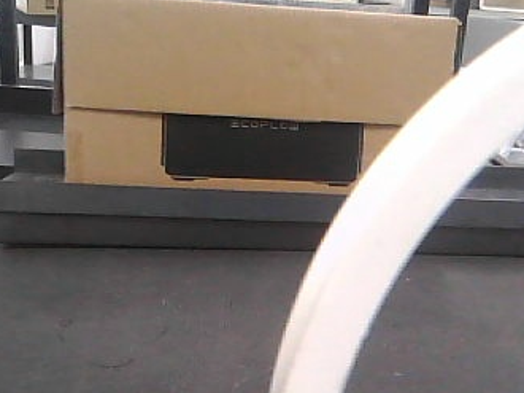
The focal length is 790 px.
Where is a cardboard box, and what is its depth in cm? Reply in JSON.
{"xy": [188, 93], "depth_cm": 89.1}
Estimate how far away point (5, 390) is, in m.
0.646
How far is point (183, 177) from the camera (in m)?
0.920
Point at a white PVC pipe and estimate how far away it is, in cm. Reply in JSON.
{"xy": [483, 107], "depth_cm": 9.0}
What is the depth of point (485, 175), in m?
1.154
